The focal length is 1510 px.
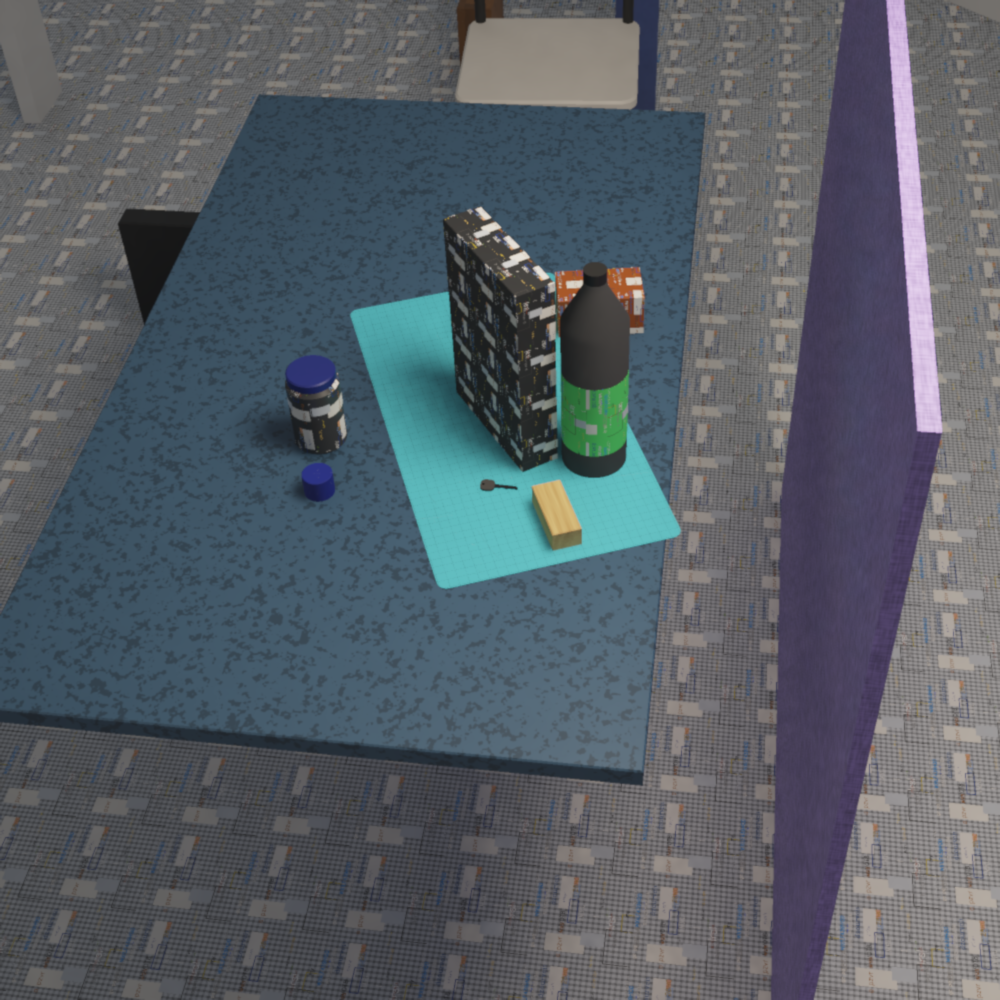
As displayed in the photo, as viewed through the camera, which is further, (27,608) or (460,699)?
(27,608)

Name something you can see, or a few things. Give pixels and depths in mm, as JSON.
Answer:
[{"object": "block", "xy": [556, 515], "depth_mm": 1930}, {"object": "bottle", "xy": [594, 377], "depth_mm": 1896}]

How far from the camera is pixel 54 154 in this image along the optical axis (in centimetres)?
439.3

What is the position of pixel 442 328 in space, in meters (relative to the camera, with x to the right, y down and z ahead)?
(-0.086, -0.257, 2.260)

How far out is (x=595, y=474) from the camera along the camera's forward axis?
6.612 ft

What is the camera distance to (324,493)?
2.001 metres

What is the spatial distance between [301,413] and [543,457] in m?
0.330

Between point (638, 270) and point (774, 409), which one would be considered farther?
point (774, 409)

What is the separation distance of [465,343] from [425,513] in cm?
24.3

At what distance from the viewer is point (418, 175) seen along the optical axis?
8.395 ft

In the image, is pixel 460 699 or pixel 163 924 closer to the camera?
pixel 460 699

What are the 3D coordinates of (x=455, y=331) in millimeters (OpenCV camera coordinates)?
(-61, -230, 2063)

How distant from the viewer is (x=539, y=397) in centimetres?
195.6

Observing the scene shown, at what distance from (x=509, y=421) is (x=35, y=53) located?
3.055 m

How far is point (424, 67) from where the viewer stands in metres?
4.665

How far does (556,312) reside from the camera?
2263 millimetres

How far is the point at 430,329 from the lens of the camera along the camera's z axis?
2260 mm

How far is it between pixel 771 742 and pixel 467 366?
44.59 inches
